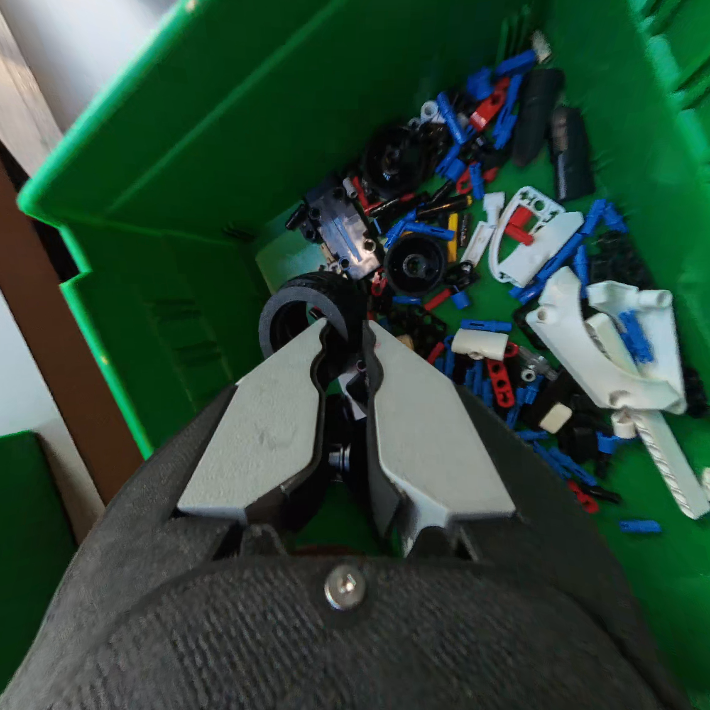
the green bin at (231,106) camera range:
0.117 meters
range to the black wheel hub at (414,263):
0.173 meters
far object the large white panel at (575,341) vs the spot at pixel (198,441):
the large white panel at (575,341)
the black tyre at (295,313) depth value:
0.149 meters
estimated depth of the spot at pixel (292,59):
0.111 meters
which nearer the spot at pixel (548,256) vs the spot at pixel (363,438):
the spot at pixel (548,256)
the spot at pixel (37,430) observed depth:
0.189 meters
